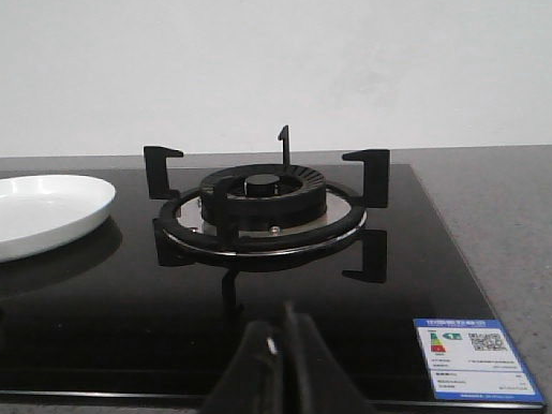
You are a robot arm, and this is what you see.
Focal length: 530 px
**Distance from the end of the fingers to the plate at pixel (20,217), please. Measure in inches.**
Around 16.9 inches

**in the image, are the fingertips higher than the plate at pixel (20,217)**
No

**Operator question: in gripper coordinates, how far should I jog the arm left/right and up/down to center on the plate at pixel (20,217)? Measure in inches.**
9.1 inches to the left / 3.9 inches down

